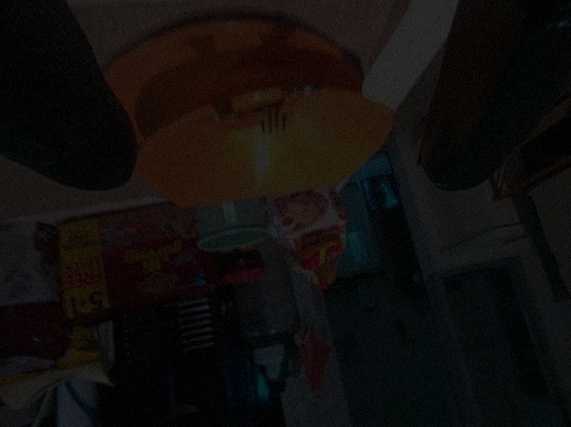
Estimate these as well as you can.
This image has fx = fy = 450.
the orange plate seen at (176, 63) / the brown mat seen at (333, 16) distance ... 106 millimetres
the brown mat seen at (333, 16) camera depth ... 289 millimetres
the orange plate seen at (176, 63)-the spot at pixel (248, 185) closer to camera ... the orange plate seen at (176, 63)
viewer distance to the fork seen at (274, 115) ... 375 millimetres
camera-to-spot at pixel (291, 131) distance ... 394 millimetres
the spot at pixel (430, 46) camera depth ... 346 millimetres
